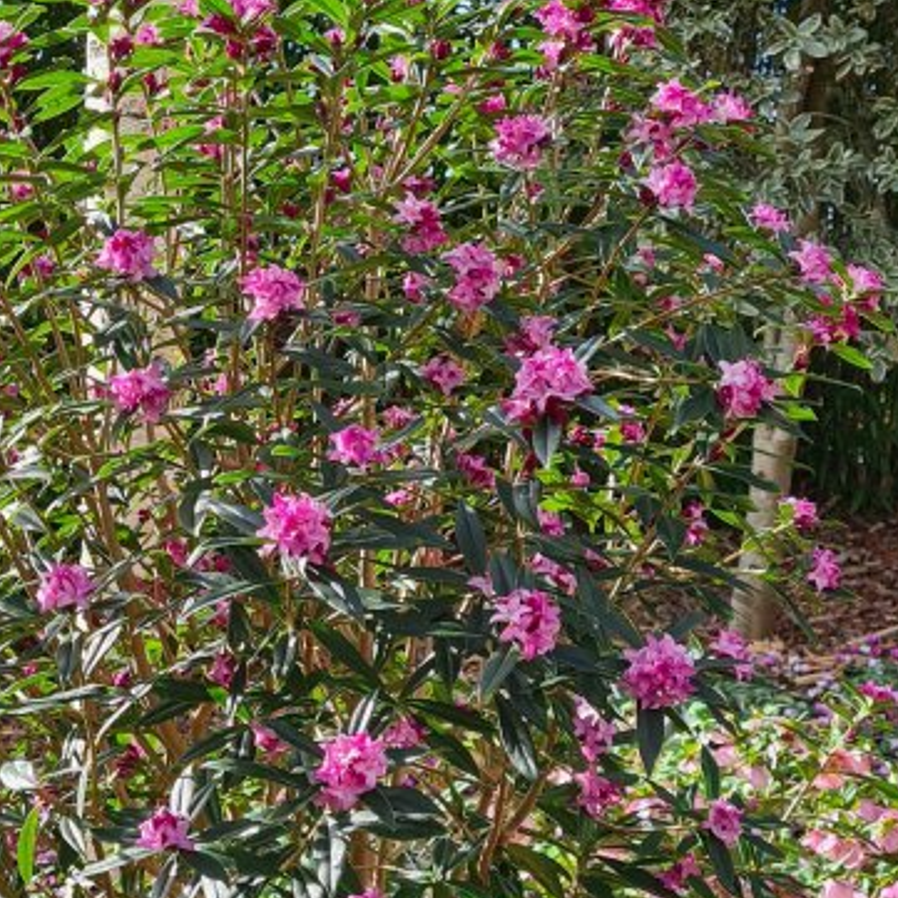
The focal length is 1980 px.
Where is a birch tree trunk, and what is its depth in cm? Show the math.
Location: (759, 528)
Endpoints: (749, 643), (784, 366)
Size in the image = √((784 - 749)² + (643 - 366)²) = 279 px
True size ≈ 48.0 cm
Depth = focal length × true size / size in the image = 1980 × 48.0 / 279 = 340.6 cm
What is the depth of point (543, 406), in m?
1.004
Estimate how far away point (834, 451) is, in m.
4.321
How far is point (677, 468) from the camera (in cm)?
118.2
